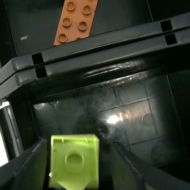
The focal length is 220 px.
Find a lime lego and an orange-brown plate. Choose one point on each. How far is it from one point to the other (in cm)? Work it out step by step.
Lime lego: at (74, 163), depth: about 18.9 cm
Orange-brown plate: at (76, 13), depth: about 21.1 cm
Offset across the image: about 14.0 cm
Depth offset = 21.1 - 18.9 = 2.2 cm
Distance = sqrt(offset across the image^2 + depth offset^2) = sqrt(14.0^2 + 2.2^2) = 14.2 cm
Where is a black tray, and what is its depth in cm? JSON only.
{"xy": [96, 52], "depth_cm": 14.5}
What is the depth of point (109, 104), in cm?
21.9
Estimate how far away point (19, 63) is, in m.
0.15
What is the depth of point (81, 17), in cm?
21.1
